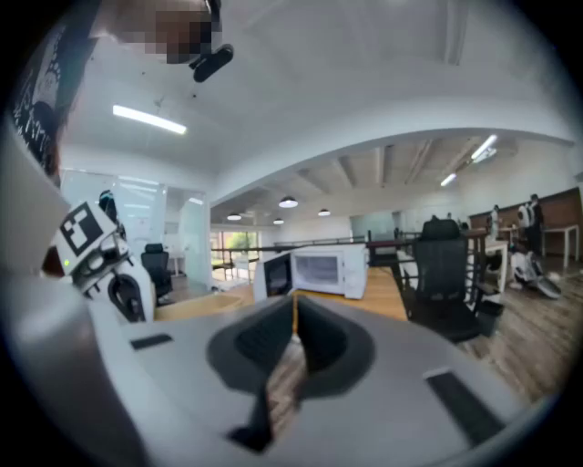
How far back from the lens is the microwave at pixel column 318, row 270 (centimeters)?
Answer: About 79.7 centimeters.
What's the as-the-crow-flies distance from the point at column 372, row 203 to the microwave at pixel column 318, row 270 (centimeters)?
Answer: Looks like 561.5 centimeters.
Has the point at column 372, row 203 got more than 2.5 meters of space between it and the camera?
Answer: Yes.
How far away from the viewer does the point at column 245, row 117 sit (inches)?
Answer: Close to 84.3 inches.
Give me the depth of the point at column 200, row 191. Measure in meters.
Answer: That's 2.830 meters.
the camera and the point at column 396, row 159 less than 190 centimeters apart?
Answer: No.
